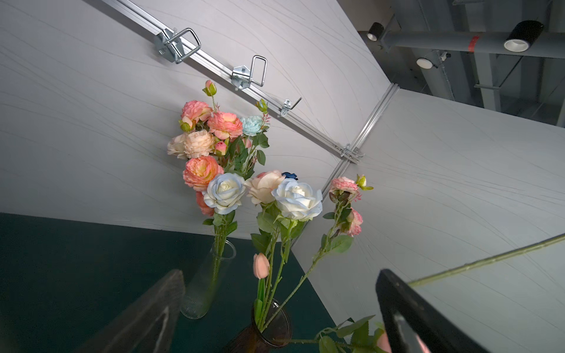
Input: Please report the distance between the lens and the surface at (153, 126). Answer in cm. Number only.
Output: 57.4
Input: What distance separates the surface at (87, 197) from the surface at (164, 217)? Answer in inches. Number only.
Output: 8.5
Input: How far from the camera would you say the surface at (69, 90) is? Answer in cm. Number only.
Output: 46.4
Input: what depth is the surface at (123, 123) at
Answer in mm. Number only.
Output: 539
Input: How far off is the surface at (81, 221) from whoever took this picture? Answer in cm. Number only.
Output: 58.9
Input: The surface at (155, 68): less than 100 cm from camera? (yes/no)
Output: yes
